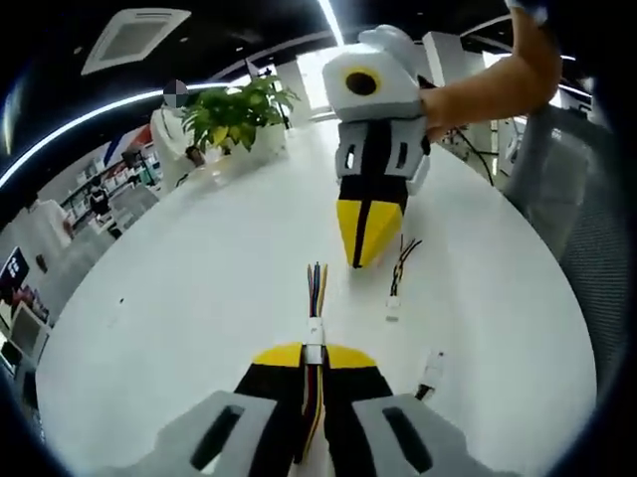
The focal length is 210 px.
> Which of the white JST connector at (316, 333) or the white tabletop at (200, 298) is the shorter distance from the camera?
white JST connector
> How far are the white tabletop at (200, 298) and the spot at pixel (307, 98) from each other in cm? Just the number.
512.7
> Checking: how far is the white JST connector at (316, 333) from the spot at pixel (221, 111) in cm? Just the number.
63.5
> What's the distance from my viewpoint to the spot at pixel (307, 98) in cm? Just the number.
397.0
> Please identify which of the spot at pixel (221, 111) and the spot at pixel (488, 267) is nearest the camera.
spot at pixel (488, 267)
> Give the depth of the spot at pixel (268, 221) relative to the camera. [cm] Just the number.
29.6
